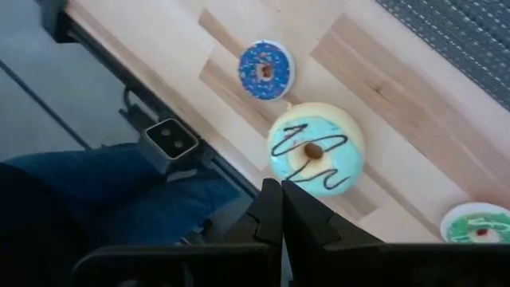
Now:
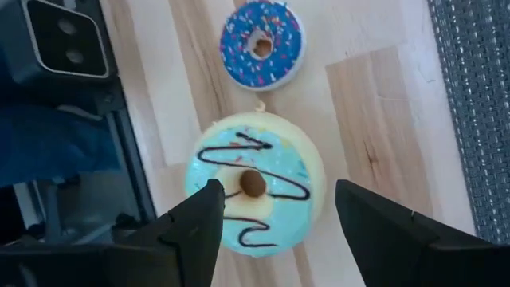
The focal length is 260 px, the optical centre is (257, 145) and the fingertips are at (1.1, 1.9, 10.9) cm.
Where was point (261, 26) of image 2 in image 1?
[258, 62]
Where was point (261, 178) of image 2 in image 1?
[315, 145]
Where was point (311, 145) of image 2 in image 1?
[331, 107]
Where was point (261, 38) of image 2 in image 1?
[263, 66]
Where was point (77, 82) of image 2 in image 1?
[187, 155]
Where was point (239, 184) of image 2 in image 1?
[306, 155]
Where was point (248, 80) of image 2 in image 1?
[270, 95]
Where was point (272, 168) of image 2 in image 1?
[316, 136]
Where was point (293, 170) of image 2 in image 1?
[328, 129]
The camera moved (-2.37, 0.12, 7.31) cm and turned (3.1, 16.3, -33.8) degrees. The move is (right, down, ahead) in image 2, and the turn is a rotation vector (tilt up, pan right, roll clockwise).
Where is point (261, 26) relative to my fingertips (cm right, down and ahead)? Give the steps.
In image 1: (258, 62)
Lens distortion: small
Without the rotation = (258, 62) rotated by (-3.1, -16.3, 33.8) degrees = (230, 69)
Disparity in y = 69 - 26 = 43 px
Pixels from centre = 69 - 145 = -76 px
Depth = (focal length * move down - pixels from centre * move ahead) / disparity = (260 * 0.12 - (-76) * 7.31) / 43 = (31.2 - (-555.56)) / 43 = 586.76 / 43 = 13.6 cm
Right of the camera = (x - centre x) * depth / focal length = (261 - 257) * 13.6 / 260 = 0.2 cm
Down from the camera = (y - centre y) * depth / focal length = (26 - 145) * 13.6 / 260 = -6.2 cm
Offset = (right, down, depth) - fingertips = (0.2, -6.2, 13.6) - (1.1, 1.9, 10.9) = (-0.9, -8.1, 2.7) cm
If I closed now, would that point be between the fingertips? no
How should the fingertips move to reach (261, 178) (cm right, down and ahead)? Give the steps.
In image 1: (315, 145)
Lens distortion: small
Without the rotation = (315, 145) rotated by (-3.1, -16.3, 33.8) degrees = (231, 169)
Disparity in x = 231 - 261 = -30 px
Pixels from centre = 231 - 257 = -26 px
Depth = (focal length * move right - pixels from centre * move ahead) / disparity = (260 * (-2.37) - (-26) * 7.31) / (-30) = (-616.2 - (-190.06)) / (-30) = -426.14 / (-30) = 14.2 cm
Right of the camera = (x - centre x) * depth / focal length = (261 - 257) * 14.2 / 260 = 0.2 cm
Down from the camera = (y - centre y) * depth / focal length = (178 - 145) * 14.2 / 260 = 1.8 cm
Offset = (right, down, depth) - fingertips = (0.2, 1.8, 14.2) - (1.1, 1.9, 10.9) = (-0.9, -0.1, 3.3) cm
If I closed now, would that point be between the fingertips? no
